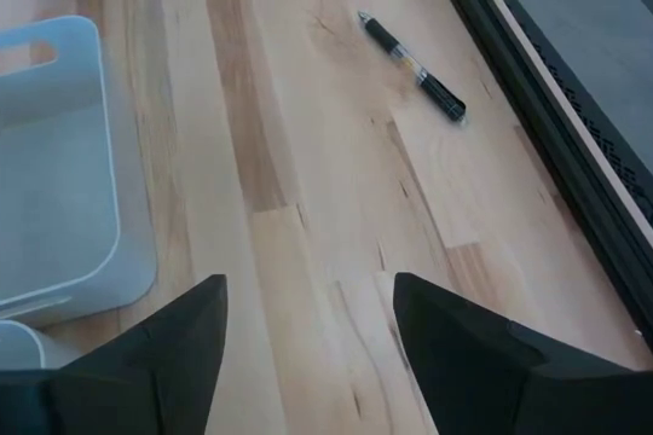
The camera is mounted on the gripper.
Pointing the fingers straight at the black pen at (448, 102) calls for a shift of thirteen centimetres to the right and three centimetres up.
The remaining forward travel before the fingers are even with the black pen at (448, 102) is twenty-three centimetres.
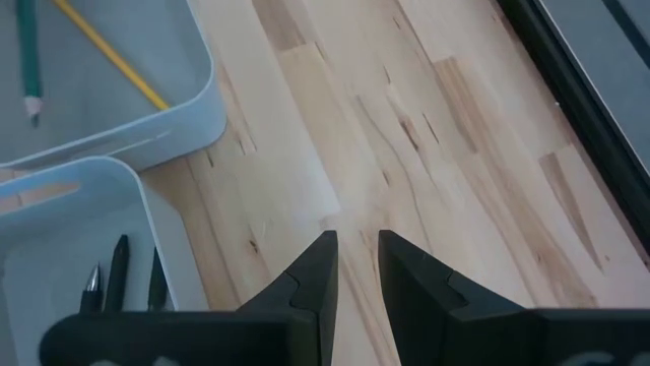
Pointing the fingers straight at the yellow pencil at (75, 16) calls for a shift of twenty-two centimetres to the left and nine centimetres up.
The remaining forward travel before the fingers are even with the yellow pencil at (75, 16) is twenty-one centimetres.
